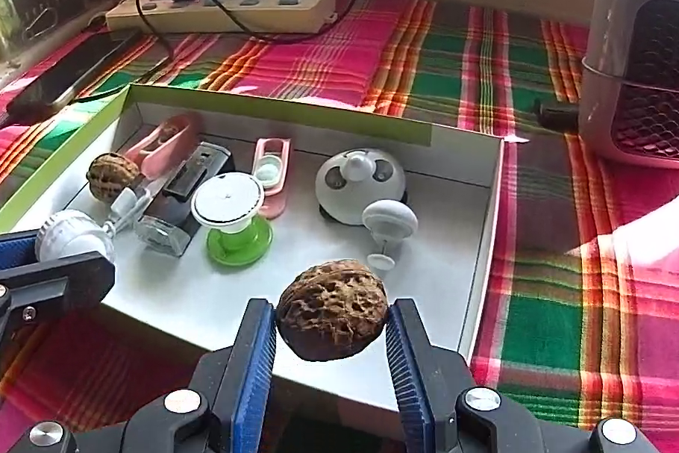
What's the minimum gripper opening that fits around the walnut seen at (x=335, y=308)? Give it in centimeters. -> Best guess: 2.8cm.
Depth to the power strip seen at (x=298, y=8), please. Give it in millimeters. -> Looks like 391mm.
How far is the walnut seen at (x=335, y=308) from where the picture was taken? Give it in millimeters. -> About 109mm.
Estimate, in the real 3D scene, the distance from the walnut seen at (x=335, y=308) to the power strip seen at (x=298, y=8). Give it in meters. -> Straight line: 0.346m.
